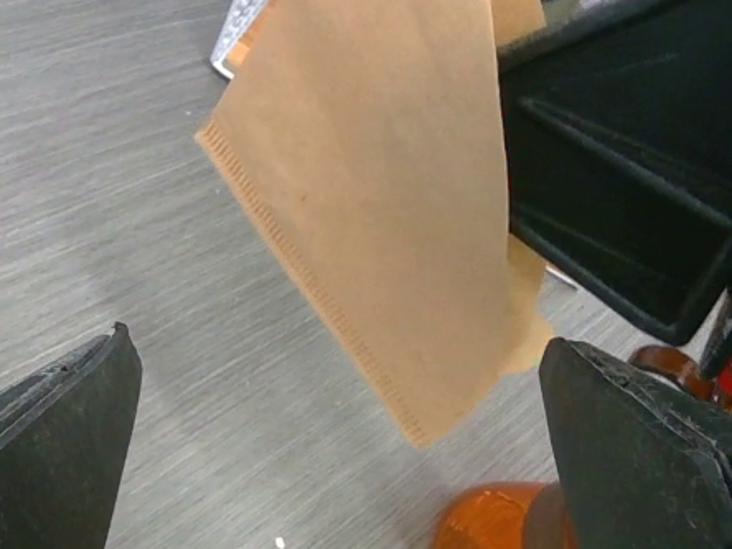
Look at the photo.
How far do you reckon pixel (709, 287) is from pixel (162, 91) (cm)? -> 39.2 centimetres
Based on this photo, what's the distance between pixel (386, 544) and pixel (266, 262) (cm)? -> 17.2 centimetres
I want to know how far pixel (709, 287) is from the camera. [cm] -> 12.0 centimetres
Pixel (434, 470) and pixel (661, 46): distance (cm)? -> 32.6 centimetres
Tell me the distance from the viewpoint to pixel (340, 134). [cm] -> 16.5 centimetres
